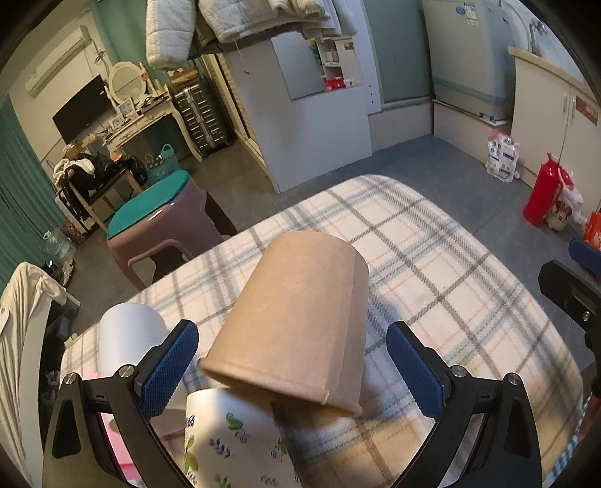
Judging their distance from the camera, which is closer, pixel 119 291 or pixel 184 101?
pixel 119 291

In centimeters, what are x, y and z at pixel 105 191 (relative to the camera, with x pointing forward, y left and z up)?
(116.6, 128.5, 45.4)

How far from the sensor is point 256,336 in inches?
3.49

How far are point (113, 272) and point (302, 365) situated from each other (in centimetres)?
171.0

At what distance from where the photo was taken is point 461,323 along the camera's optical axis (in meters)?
0.134

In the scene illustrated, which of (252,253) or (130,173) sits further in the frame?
(130,173)

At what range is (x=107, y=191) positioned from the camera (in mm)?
1177

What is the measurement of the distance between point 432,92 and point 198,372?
70.98 inches

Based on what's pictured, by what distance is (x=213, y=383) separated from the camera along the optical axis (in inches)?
6.18

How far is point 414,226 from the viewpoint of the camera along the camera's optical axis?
201 millimetres

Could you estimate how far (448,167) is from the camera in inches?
39.71

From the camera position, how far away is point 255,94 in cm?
79.3

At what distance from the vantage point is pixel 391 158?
1.167 metres

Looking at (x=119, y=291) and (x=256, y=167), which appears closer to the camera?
(x=119, y=291)

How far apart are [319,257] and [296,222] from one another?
13.3cm

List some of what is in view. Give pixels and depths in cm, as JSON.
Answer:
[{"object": "plain white cup", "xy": [127, 338], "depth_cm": 13.2}, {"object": "plaid-covered table", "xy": [450, 270], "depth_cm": 16.2}, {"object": "brown paper cup", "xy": [300, 319], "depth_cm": 9.2}]

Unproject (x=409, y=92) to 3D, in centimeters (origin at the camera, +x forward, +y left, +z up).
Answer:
(103.9, -74.4, 103.5)

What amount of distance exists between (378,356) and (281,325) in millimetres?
92
